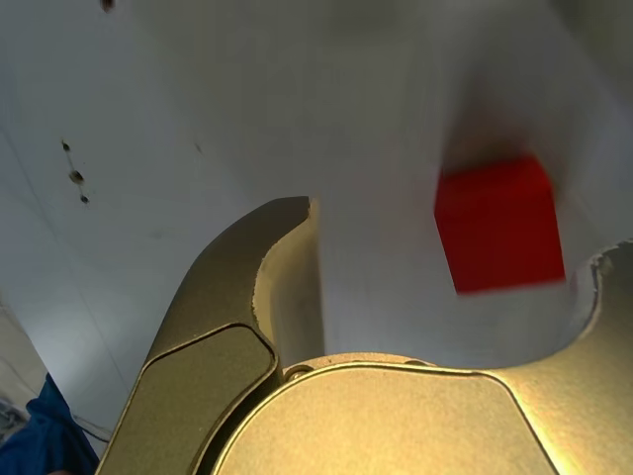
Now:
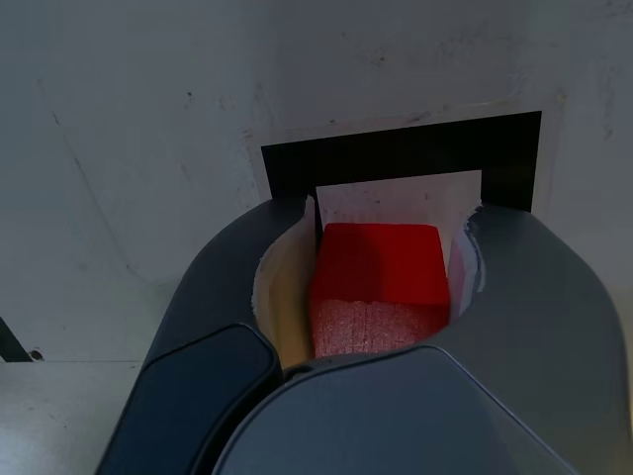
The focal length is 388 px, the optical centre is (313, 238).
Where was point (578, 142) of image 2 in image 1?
out of view
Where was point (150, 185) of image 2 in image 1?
out of view
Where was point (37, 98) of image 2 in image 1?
out of view
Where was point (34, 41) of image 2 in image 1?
out of view
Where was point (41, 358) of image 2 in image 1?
out of view
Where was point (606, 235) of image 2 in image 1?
out of view
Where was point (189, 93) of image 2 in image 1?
out of view
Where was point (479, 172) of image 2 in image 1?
out of view
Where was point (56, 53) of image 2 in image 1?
out of view
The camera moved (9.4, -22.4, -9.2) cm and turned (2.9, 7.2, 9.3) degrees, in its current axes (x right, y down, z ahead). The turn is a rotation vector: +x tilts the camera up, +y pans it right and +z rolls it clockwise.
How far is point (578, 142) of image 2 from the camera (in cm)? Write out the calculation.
Match in image 1: out of view, so can't triangulate
Depth by eye ≈ 13.1 cm
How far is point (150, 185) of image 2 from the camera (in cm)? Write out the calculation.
Match in image 1: out of view, so can't triangulate
Depth by eye ≈ 16.0 cm
